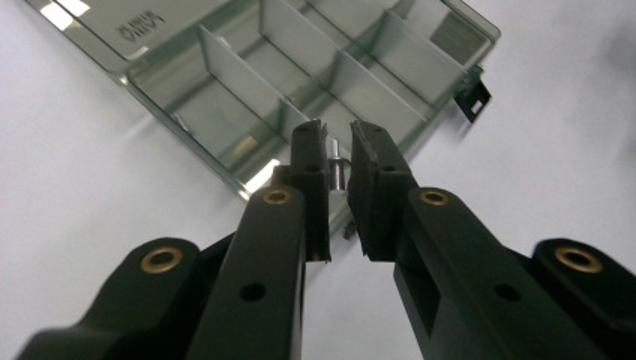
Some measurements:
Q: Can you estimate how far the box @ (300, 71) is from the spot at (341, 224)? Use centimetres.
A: 11.7 cm.
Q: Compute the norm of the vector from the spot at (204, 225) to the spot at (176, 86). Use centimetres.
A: 9.2 cm.
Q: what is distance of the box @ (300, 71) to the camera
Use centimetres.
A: 22.7 cm.
